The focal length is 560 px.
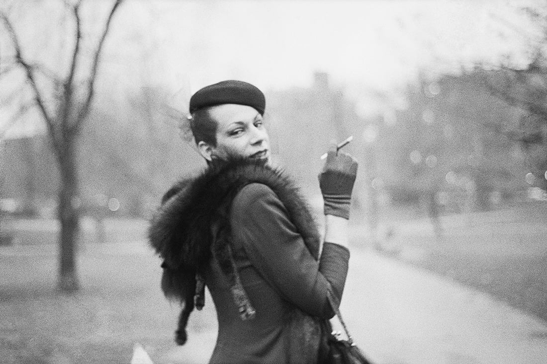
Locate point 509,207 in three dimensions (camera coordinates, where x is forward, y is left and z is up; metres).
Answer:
(23.70, -10.06, -1.08)

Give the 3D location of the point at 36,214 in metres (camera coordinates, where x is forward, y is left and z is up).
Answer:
(16.77, 7.14, -0.99)

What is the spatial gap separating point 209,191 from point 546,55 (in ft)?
20.3

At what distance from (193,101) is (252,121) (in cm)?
22

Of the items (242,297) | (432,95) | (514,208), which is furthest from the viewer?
(514,208)

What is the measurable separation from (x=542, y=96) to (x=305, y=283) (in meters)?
6.70

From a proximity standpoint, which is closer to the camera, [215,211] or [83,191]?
[215,211]

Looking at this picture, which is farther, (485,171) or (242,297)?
(485,171)

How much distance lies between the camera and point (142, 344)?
7316 mm

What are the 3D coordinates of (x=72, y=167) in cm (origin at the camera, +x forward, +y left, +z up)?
(1062, 384, 28)

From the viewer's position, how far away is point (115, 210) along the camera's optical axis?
1204 inches

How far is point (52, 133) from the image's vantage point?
10.2 m

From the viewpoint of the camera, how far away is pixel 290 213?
163 cm

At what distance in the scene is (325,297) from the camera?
1547 mm

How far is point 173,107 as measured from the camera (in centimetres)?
230

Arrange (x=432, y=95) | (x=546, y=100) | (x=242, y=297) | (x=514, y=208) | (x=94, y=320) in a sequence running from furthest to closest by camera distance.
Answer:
(x=514, y=208), (x=432, y=95), (x=94, y=320), (x=546, y=100), (x=242, y=297)

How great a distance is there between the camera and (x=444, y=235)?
910 inches

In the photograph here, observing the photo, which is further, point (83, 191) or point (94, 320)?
point (83, 191)

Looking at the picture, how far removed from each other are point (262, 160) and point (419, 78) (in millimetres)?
9094

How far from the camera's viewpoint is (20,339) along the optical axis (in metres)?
7.13

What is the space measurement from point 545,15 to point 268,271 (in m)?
6.14

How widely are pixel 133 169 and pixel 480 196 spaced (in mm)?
19210

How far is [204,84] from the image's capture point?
2.33 meters
